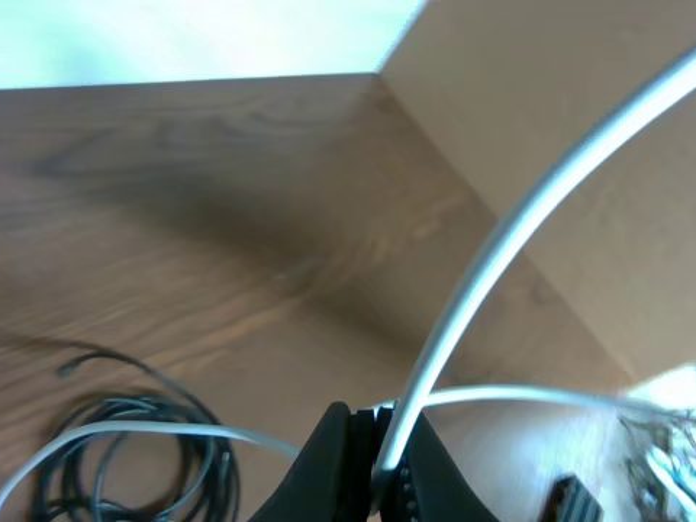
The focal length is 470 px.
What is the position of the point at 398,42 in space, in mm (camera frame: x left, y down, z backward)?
(-101, -438, -940)

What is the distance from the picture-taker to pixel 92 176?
0.494 m

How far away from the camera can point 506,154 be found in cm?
87.7

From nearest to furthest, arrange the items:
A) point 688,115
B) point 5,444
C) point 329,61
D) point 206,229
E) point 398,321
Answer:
point 5,444, point 206,229, point 398,321, point 688,115, point 329,61

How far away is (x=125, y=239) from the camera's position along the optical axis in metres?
0.475

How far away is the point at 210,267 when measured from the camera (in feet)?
1.674

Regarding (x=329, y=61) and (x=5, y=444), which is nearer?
(x=5, y=444)

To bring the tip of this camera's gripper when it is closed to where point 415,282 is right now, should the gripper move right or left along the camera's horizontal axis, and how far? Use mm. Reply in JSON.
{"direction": "right", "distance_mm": 94}

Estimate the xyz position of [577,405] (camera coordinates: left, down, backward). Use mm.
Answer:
(-370, 232, -735)

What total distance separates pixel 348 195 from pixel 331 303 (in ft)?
0.671

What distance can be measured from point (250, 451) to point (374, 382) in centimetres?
17.0

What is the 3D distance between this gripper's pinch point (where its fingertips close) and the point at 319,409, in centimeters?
41.0

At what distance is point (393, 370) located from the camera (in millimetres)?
569

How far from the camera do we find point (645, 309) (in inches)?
31.93

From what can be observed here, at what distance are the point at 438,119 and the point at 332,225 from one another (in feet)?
1.384

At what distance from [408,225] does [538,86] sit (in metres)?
0.345

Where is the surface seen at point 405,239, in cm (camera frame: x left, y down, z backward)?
(-8.9, -3.2, -72.6)

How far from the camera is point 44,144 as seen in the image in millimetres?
485

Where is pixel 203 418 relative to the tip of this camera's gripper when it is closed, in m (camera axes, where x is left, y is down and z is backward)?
(0.130, 0.104, -0.324)

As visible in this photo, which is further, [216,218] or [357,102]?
[357,102]

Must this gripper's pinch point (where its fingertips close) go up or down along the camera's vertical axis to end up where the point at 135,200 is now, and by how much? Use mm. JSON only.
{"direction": "up", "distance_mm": 97}

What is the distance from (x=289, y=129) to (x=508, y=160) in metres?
0.424

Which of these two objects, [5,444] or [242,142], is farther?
[242,142]

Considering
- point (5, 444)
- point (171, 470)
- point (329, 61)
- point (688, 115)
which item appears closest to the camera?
point (5, 444)

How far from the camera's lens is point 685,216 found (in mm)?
728

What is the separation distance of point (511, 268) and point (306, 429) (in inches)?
21.25

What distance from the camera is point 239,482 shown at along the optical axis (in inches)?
16.03
